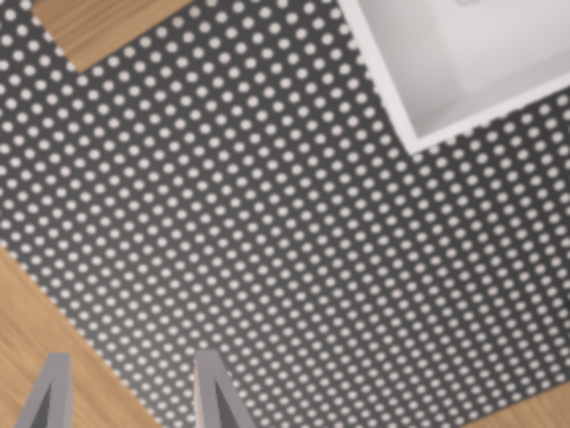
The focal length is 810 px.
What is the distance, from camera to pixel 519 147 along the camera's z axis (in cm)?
52.7

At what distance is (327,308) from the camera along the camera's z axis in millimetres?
575

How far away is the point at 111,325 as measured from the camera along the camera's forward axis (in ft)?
1.833

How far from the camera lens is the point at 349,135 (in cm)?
50.5

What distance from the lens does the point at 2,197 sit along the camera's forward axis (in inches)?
19.38
